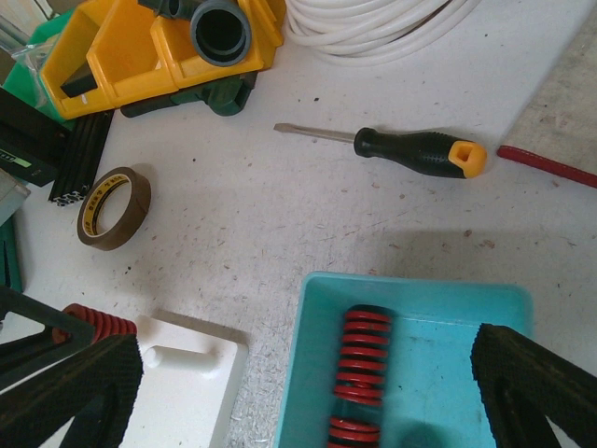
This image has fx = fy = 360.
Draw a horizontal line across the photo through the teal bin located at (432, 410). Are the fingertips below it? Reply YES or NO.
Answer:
NO.
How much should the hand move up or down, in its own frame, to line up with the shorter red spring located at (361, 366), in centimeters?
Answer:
Down 9.7 centimeters.
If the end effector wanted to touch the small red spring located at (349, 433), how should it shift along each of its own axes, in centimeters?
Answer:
Right 2.8 centimeters, down 12.1 centimeters and forward 5.5 centimeters.
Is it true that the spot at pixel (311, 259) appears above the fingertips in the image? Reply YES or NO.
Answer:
YES.
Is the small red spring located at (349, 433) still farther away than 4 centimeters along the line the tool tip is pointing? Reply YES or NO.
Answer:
YES.
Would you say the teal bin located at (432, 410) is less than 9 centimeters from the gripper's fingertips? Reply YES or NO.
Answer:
NO.
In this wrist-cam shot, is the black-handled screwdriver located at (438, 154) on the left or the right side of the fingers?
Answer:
Right.
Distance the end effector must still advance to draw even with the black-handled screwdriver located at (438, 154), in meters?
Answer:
Roughly 0.169 meters.
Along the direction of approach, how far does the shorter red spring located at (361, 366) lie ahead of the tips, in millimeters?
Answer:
Roughly 80 millimeters.
